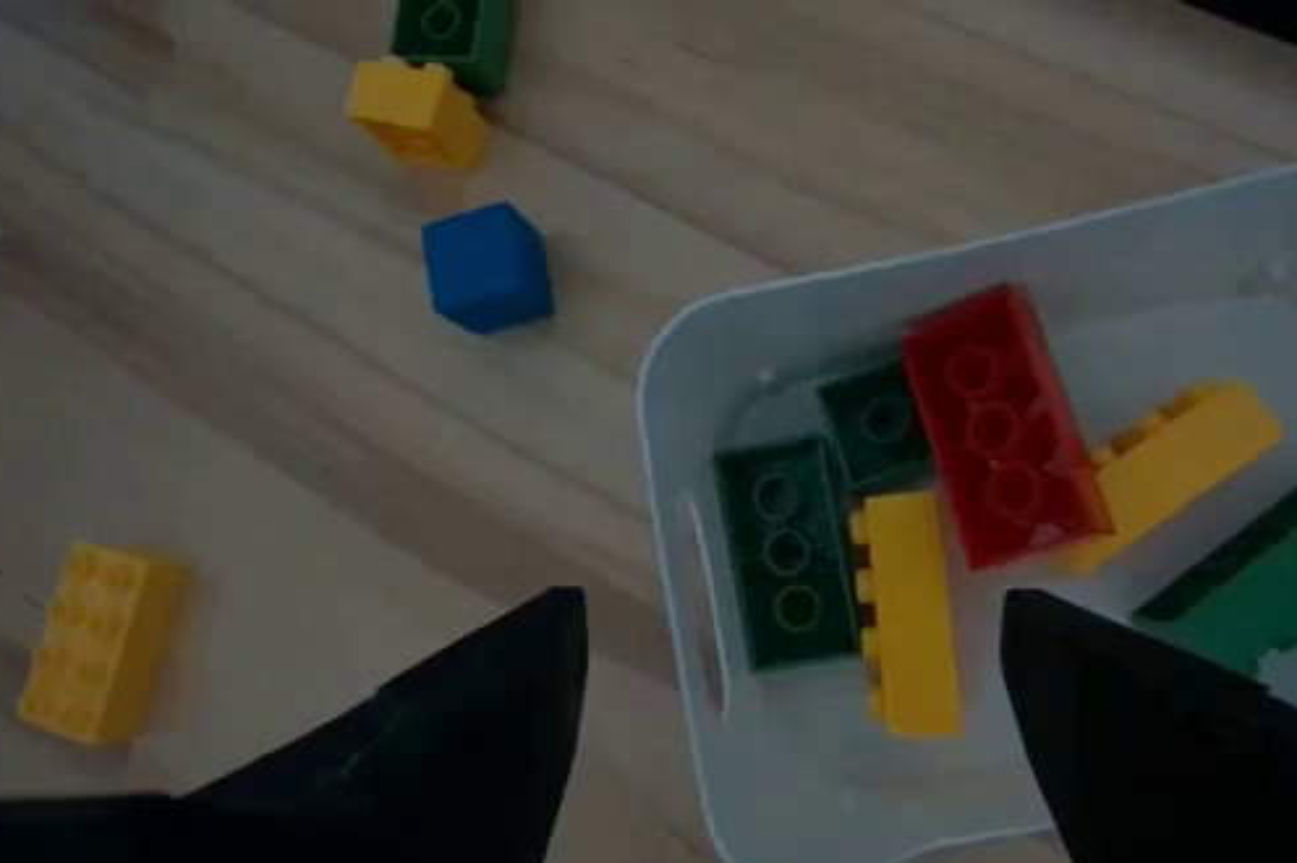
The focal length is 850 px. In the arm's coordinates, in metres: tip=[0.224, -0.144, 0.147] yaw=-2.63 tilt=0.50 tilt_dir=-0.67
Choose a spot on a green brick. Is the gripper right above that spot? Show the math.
Green brick: pixel (780, 500)
Going straight down, the gripper lands at: (853, 590)
Error right in the picture ≈ -0.021 m
Error up in the picture ≈ 0.026 m
Picture right, in the arm's axes = (cos(yaw), sin(yaw)) = (cos(-2.63), sin(-2.63)) = (-0.872, -0.490)
Picture up, in the arm's axes = (-sin(yaw), cos(yaw)) = (0.490, -0.872)
Move = error right × picture right + error up × picture up = -0.021 × (-0.872, -0.490) + 0.026 × (0.490, -0.872) = (0.031, -0.012) m
Goal = tip + move = (0.224, -0.144) + (0.031, -0.012) = (0.255, -0.156) m
Length of the move = √(0.031² + (-0.012)²) = 0.033 m
Lined up (within 0.02 m)? 0.033 ≥ 0.02, so no
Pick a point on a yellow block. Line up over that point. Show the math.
Yellow block: pixel (113, 610)
Going straight down, the gripper lands at: (853, 590)
Error right in the picture ≈ -0.248 m
Error up in the picture ≈ -0.010 m
Picture right, in the arm's axes = (cos(yaw), sin(yaw)) = (cos(-2.63), sin(-2.63)) = (-0.872, -0.490)
Picture up, in the arm's axes = (-sin(yaw), cos(yaw)) = (0.490, -0.872)
Move = error right × picture right + error up × picture up = -0.248 × (-0.872, -0.490) + (-0.010) × (0.490, -0.872) = (0.211, 0.130) m
Goal = tip + move = (0.224, -0.144) + (0.211, 0.130) = (0.435, -0.014) m
Length of the move = √(0.211² + 0.130²) = 0.248 m
Lined up to begin with (within 0.02 m)? 0.248 ≥ 0.02, so no
